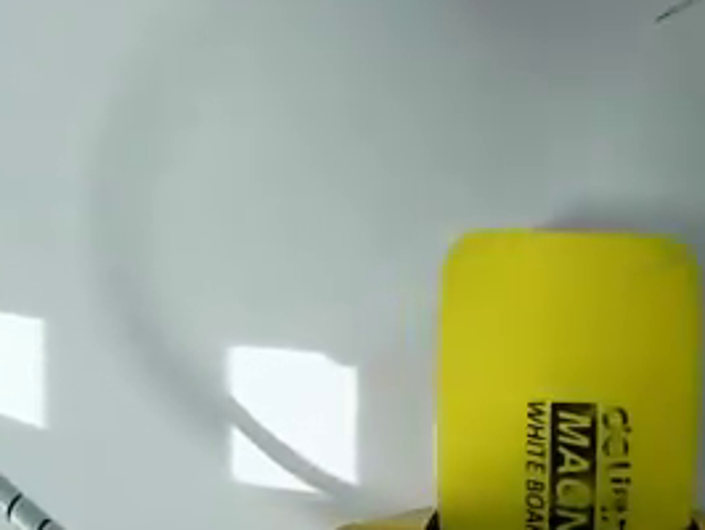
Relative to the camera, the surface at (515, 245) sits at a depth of 9.4 cm.
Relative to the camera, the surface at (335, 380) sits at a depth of 15.5 cm.
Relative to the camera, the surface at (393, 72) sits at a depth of 15.9 cm.
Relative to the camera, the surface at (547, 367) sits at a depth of 8.7 cm.
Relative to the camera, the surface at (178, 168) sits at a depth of 18.0 cm.
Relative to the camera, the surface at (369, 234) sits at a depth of 15.6 cm.
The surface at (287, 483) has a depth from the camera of 15.8 cm.
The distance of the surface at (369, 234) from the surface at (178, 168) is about 7.3 cm.
